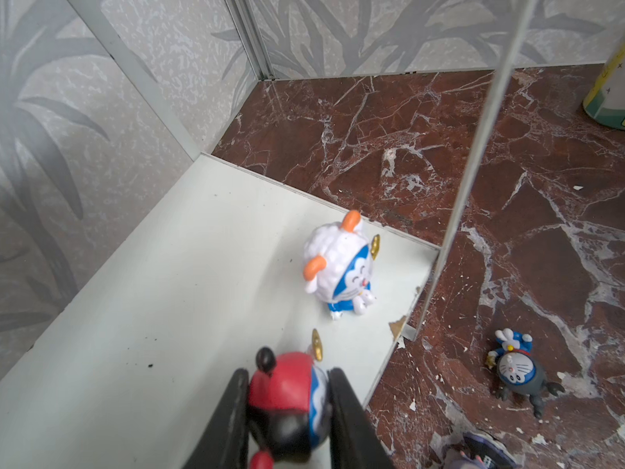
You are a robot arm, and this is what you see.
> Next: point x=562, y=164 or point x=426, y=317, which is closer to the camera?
point x=426, y=317
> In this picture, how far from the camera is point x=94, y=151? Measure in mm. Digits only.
358
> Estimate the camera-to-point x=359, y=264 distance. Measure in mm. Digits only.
100
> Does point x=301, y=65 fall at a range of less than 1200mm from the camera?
yep
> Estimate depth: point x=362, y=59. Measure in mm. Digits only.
544
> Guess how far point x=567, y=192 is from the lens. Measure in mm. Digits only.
301
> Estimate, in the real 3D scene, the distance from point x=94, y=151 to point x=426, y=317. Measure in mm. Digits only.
479
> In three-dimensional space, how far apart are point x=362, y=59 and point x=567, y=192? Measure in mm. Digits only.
415
